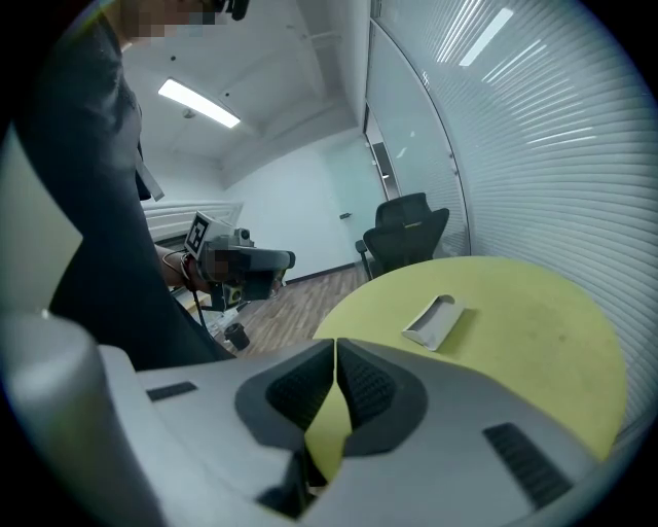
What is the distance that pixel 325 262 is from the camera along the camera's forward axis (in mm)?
2852

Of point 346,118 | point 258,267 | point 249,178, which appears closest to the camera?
point 258,267

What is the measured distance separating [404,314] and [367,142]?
9.025 ft

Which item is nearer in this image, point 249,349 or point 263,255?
point 263,255

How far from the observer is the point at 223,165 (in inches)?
101.55

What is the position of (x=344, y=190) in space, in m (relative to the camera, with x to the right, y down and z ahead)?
(0.185, -1.156, 2.432)

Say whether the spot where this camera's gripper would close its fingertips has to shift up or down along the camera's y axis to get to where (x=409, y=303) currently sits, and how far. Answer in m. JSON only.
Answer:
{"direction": "down", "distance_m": 0.075}

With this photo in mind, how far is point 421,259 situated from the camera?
0.962 metres

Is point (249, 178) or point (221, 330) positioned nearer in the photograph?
point (221, 330)

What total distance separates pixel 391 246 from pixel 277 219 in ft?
7.988

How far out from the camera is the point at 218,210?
236.9cm

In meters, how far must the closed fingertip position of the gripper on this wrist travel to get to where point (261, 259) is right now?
0.132

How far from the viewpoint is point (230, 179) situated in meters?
2.647

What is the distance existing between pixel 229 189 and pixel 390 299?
3.612 m

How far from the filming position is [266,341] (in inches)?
60.31

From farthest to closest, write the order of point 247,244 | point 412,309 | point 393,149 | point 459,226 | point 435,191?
1. point 393,149
2. point 435,191
3. point 459,226
4. point 412,309
5. point 247,244

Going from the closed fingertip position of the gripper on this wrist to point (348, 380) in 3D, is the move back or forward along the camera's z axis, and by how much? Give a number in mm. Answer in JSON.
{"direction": "back", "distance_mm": 22}

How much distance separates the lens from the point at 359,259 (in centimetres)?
268.8

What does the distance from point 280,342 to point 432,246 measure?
64.45 inches

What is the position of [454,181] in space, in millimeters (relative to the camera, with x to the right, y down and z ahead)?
(660, -430, 660)

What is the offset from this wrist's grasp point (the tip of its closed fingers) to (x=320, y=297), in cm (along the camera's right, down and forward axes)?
(-18.5, 48.1, 205.7)

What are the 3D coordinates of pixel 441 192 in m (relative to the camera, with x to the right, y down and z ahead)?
(0.689, -0.432, 0.826)

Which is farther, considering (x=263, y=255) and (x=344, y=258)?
(x=344, y=258)

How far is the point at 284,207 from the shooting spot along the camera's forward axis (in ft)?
8.723

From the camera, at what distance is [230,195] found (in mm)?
2730

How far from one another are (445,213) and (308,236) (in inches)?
90.39

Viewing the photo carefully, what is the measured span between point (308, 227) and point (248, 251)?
2603mm
